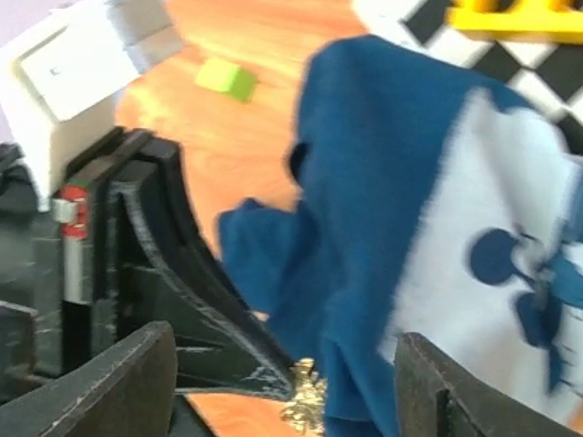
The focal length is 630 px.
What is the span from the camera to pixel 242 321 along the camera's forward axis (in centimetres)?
26.4

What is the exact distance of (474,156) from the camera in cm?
31.1

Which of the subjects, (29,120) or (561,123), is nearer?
(29,120)

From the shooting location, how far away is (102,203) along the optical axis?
221 mm

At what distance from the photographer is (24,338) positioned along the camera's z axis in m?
0.48

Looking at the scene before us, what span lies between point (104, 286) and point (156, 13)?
0.327 feet

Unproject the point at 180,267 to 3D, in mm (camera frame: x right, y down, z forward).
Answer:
(-43, 19, 245)

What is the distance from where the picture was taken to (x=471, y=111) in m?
0.33

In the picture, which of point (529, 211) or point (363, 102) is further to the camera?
point (363, 102)

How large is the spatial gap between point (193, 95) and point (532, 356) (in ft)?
1.45

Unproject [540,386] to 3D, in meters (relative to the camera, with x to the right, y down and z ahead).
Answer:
(0.112, 0.076, 0.273)

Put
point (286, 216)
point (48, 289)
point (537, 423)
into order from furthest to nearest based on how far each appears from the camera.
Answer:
point (286, 216)
point (48, 289)
point (537, 423)

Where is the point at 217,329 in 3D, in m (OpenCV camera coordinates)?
(-0.031, 0.047, 0.260)

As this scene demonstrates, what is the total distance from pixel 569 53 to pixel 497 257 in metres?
0.13

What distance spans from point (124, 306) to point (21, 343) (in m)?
0.28

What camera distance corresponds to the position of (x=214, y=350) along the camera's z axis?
0.27m

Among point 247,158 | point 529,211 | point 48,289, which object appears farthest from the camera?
point 247,158

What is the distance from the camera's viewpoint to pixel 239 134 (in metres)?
0.54

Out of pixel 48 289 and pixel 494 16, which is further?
pixel 494 16

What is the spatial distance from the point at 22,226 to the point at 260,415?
0.24 meters

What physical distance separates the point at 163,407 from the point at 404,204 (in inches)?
7.94

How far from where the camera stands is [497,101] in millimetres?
335

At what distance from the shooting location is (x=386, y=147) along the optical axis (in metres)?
0.34
